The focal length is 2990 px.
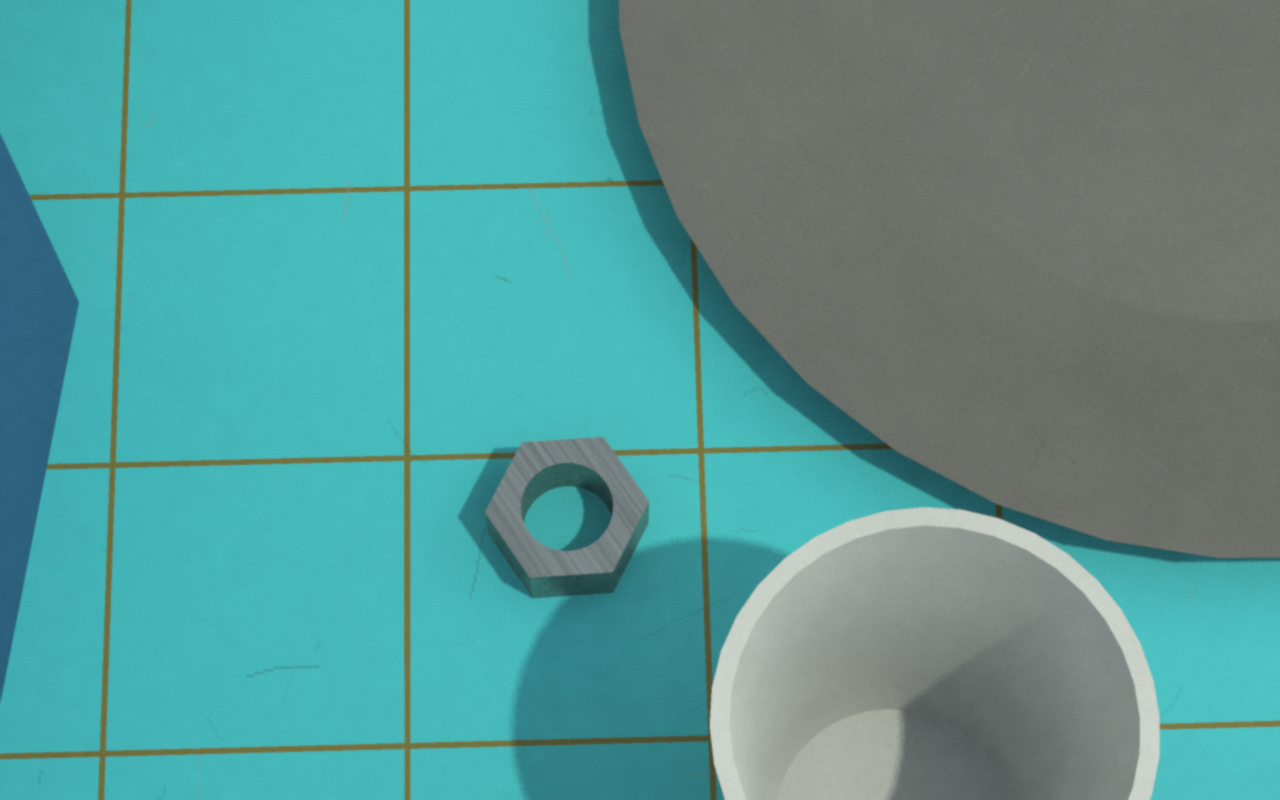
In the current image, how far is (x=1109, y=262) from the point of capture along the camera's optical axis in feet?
1.86

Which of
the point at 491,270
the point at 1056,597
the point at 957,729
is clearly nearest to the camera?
the point at 1056,597

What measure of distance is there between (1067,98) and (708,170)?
0.239ft

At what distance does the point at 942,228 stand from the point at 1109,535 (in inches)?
2.72

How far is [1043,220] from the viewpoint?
1.865 feet

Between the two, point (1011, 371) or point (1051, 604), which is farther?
point (1011, 371)

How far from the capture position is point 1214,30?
58.2 cm

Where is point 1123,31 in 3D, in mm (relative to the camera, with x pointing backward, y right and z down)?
(-582, 94, -72)

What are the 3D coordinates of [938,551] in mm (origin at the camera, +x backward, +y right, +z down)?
(-476, 47, 24)

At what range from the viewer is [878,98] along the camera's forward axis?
1.890 feet

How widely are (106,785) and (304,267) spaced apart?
0.344 ft

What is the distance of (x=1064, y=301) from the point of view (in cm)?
56.1

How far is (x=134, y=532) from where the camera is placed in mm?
551

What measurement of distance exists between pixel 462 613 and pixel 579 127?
0.10 m

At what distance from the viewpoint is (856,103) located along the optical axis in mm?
574

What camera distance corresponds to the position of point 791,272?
1.820 ft

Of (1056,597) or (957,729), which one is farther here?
(957,729)

